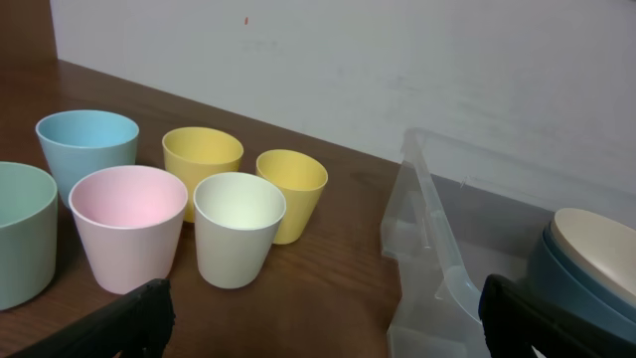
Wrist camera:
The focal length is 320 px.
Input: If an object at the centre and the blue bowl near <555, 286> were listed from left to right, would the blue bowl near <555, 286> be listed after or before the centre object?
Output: after
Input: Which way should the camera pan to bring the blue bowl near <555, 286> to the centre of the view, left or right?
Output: right
